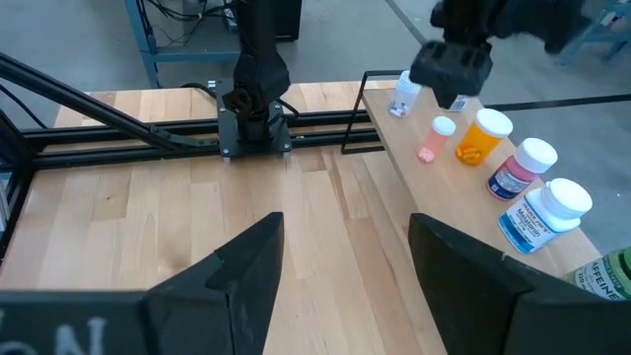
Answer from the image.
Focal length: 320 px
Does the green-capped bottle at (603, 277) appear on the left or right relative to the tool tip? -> right
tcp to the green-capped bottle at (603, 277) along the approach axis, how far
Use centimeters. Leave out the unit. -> 13.5
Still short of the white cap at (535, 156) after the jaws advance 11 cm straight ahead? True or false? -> True
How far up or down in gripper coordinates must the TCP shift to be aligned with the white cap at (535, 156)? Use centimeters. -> down: 4.8
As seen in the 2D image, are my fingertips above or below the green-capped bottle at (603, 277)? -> Above
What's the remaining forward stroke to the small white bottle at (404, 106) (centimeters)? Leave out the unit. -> 37.5
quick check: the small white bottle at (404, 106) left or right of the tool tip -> right
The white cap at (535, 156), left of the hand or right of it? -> right
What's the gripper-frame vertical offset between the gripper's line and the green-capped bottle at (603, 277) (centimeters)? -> down: 12.9
